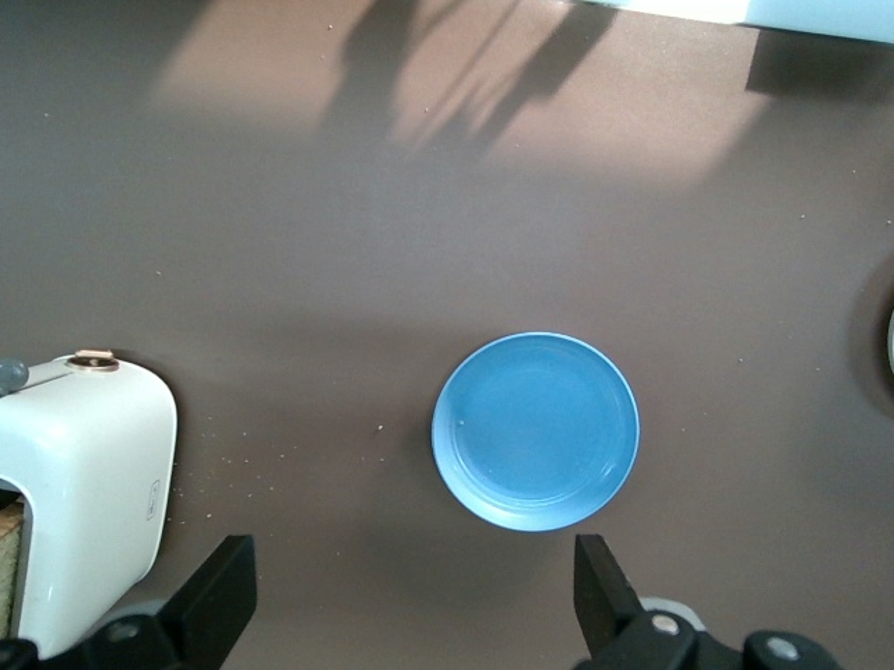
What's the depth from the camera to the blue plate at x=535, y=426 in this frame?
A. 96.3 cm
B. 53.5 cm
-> B
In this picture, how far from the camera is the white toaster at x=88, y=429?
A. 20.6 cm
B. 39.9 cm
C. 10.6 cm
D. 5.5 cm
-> B
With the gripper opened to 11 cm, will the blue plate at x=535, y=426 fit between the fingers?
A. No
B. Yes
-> A
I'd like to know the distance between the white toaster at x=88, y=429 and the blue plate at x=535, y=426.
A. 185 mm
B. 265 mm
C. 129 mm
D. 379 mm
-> D
